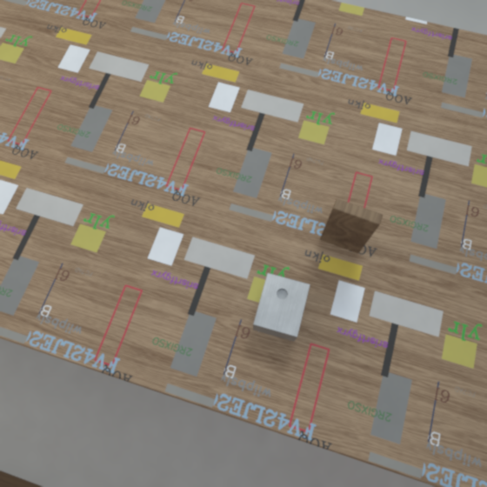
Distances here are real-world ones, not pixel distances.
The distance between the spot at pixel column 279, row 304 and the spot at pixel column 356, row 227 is 5.4 in.
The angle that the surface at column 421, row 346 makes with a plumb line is 90 deg.
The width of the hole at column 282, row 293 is 0.6 in.
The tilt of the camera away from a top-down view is 19 deg.
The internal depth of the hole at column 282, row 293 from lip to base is 0.3 in.
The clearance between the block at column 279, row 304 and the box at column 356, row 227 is 3.2 in.
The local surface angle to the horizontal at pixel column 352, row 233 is 90 deg.
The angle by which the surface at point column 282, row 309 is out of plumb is 90 deg.
